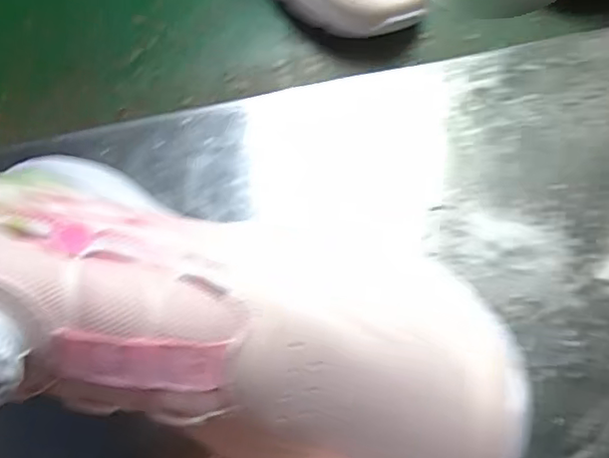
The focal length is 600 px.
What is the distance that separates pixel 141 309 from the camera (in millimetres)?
163

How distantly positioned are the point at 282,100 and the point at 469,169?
0.112 meters

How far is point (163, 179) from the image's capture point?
32.3 cm

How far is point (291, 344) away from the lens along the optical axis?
17.4 cm

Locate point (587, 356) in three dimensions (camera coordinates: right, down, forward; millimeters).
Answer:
(136, 62, 329)

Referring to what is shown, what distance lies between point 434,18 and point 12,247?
324mm

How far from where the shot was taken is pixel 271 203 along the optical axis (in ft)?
1.097

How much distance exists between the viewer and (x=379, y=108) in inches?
14.33

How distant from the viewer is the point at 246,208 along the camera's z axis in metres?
0.331

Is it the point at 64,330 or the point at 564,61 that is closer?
the point at 64,330

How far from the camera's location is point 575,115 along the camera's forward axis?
1.187 feet

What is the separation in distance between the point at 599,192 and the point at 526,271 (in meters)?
0.063

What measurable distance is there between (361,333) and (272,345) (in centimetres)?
2.5

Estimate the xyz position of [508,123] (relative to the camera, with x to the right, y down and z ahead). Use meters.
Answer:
(0.113, -0.061, 0.361)

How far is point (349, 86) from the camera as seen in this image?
0.365 meters

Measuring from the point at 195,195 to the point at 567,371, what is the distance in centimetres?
20.6

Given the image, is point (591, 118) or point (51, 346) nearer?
point (51, 346)

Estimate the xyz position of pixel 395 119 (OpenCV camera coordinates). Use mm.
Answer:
(51, -65, 363)

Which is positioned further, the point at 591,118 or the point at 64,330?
the point at 591,118

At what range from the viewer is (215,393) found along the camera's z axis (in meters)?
0.177

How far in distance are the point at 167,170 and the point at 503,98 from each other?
19.7 centimetres
